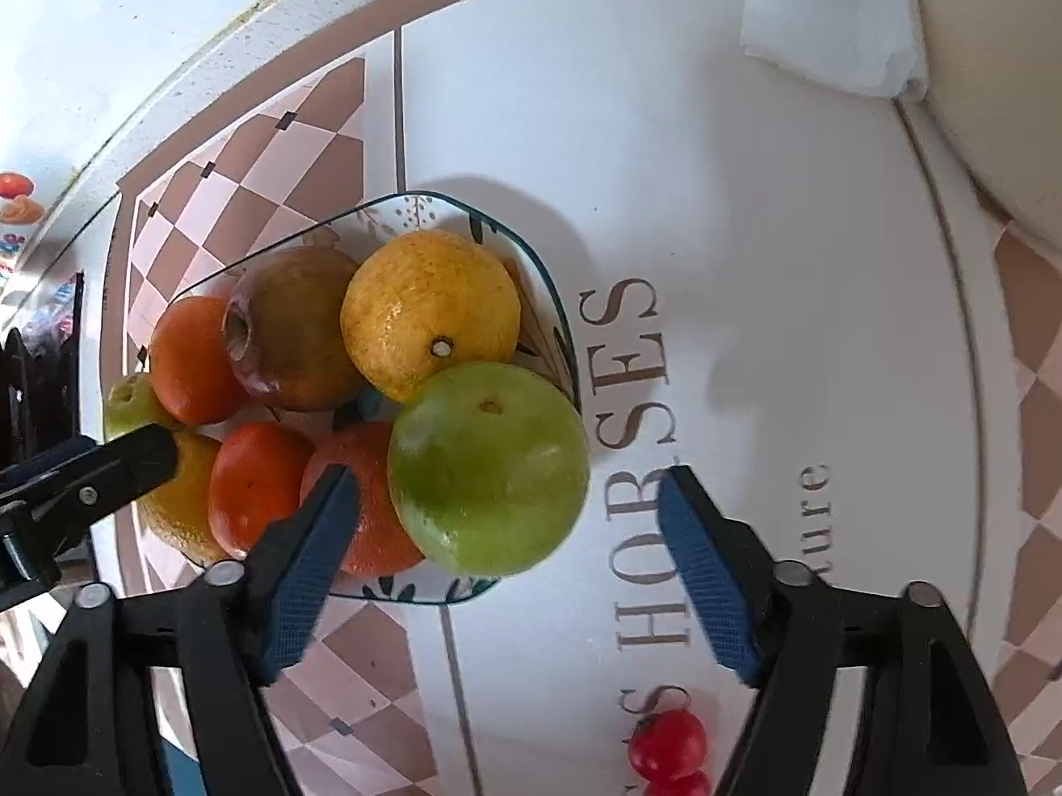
1. Suppose the planner flips the frame vertically. Which side, right or left, holds the white tissue?
Right.
2. Sweeping your gaze down the frame from its upper edge, which would you notice first, the white tissue or the green apple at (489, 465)?
The white tissue.
3. If I want a cropped picture showing the green apple without the white tissue, should I cut from the left or right side?
Right.
4. If y grows downward from the top of the photo, does the white tissue have a smaller y than the green apple?
Yes.
